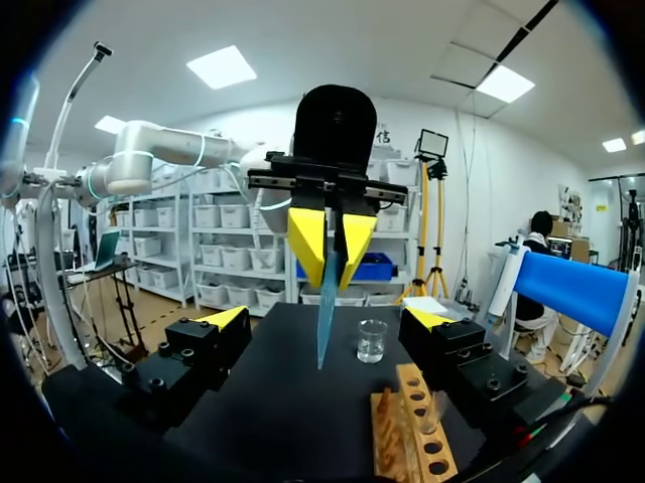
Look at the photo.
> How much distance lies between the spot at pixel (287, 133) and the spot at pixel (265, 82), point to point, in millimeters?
about 728 mm
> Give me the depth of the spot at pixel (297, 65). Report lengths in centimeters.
about 167.7 cm
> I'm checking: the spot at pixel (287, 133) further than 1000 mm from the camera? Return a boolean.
true
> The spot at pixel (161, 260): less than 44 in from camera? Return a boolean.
false
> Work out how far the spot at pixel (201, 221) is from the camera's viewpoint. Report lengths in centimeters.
about 200.5 cm
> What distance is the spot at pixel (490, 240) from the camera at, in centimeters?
about 217.6 cm
